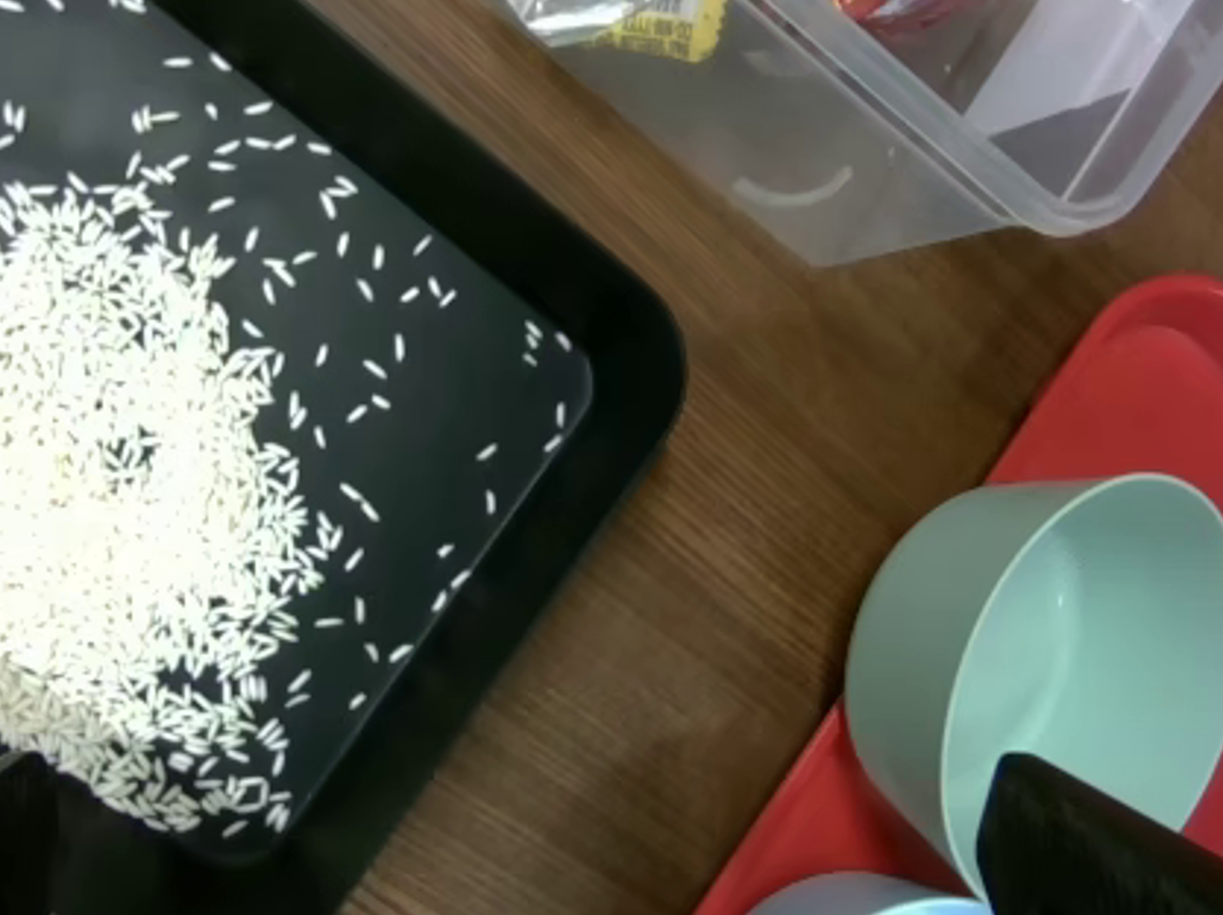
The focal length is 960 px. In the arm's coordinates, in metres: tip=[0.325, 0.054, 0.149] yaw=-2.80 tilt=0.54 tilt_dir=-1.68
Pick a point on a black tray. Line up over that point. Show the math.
Black tray: at (212, 904)
Spot straight below the gripper: (373, 609)
Error right in the image: about -0.038 m
Error up in the image: about -0.069 m
Image right, in the arm's axes = (cos(yaw), sin(yaw)) = (cos(-2.80), sin(-2.80)) = (-0.942, -0.335)
Image up, in the arm's axes = (-sin(yaw), cos(yaw)) = (0.335, -0.942)
Move = error right * image right + error up * image up = -0.038 * (-0.942, -0.335) + (-0.069) * (0.335, -0.942) = (0.013, 0.078) m
Goal = tip + move = (0.325, 0.054) + (0.013, 0.078) = (0.338, 0.132) m
Distance to move = sqrt(0.013^2 + 0.078^2) = 0.079 m
Lined up before the move (within 0.02 m)? 0.079 >= 0.02, so no
